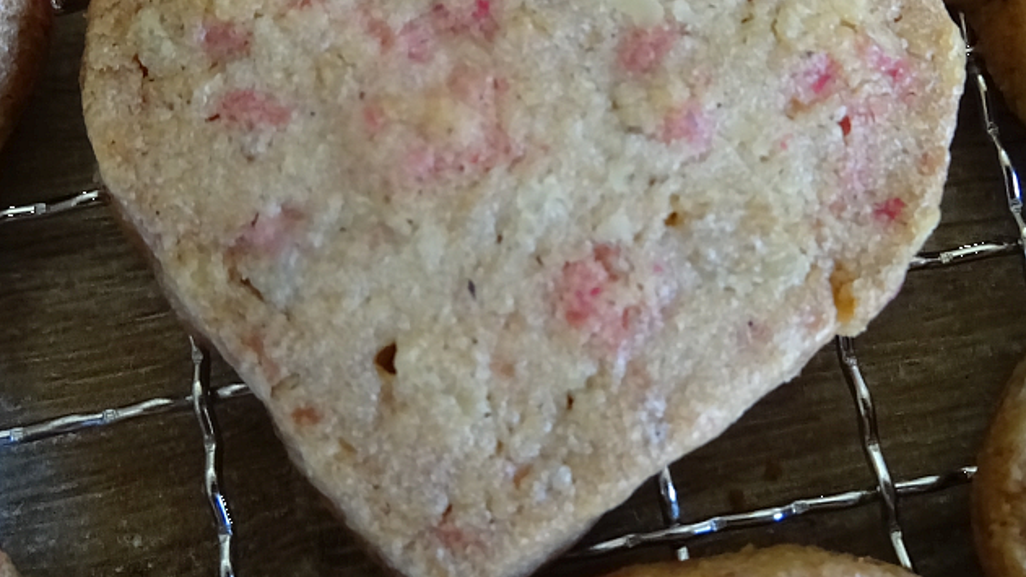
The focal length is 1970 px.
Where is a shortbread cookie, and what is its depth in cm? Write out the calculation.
Location: (513, 142)
Opposite edges: (90, 135), (942, 142)
Apparent size = sqrt((942 - 90)^2 + (142 - 135)^2) = 852 px
Physical size: about 5.5 cm
Distance = focal length * physical size / apparent size = 1970 * 5.5 / 852 = 12.7 cm
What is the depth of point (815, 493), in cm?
14.3
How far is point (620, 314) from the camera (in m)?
0.12
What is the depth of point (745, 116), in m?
0.13
